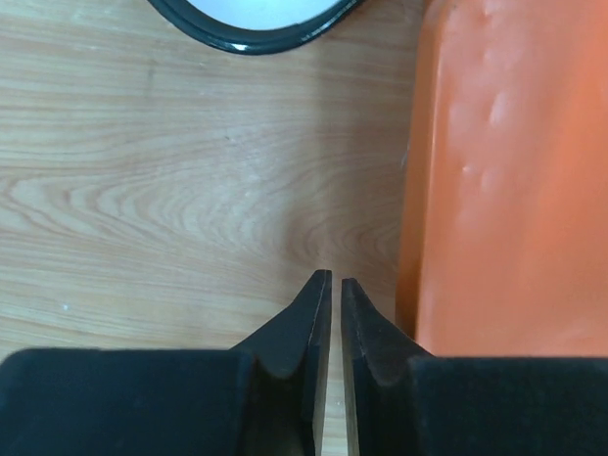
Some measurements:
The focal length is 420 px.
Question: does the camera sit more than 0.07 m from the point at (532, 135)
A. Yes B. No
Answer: A. Yes

